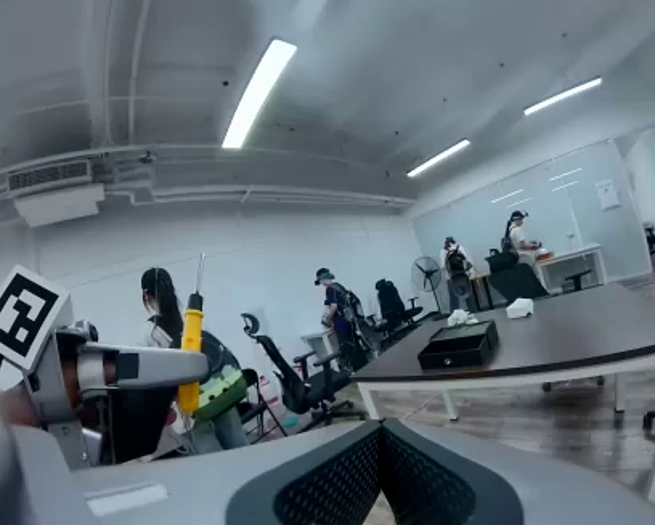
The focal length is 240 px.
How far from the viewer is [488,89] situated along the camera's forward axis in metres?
3.035

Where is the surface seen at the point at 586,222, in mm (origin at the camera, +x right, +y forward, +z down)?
(3949, 2497, -850)

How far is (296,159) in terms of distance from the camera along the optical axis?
13.296 ft

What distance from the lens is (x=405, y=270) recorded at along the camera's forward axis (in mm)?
5168

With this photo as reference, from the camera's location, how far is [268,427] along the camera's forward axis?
86.07 inches

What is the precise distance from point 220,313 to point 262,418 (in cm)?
141.1

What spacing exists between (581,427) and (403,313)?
12.043 ft

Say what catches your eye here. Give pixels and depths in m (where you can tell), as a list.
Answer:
- screwdriver [190, 337]: 0.228 m
- table [580, 337]: 0.445 m
- container [458, 347]

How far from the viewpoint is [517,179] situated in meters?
3.448

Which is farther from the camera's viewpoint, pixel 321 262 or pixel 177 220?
pixel 321 262

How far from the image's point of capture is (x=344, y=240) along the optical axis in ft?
15.211

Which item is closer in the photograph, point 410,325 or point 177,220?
point 177,220

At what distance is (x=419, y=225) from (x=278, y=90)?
3.835m

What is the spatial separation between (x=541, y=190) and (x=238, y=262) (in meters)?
4.956

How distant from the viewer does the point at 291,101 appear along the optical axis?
10.632ft

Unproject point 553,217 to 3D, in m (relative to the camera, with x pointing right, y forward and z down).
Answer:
(3.619, 2.956, -0.922)

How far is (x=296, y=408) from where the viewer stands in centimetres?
171.0
